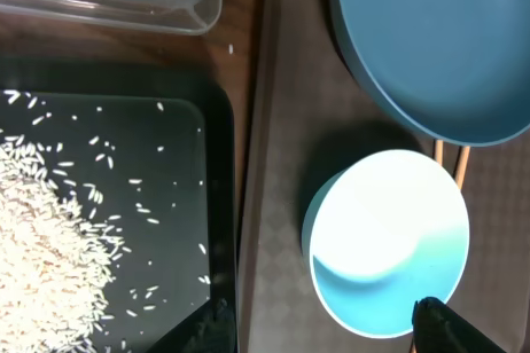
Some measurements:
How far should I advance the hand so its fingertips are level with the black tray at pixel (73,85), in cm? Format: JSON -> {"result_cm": 13.2}
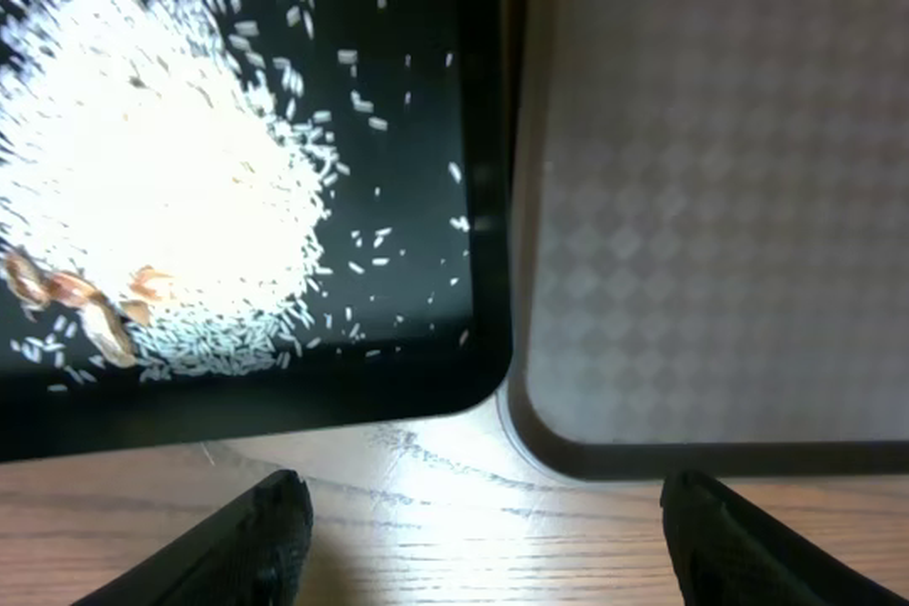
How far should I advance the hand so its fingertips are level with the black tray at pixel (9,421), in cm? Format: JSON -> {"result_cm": 8.9}
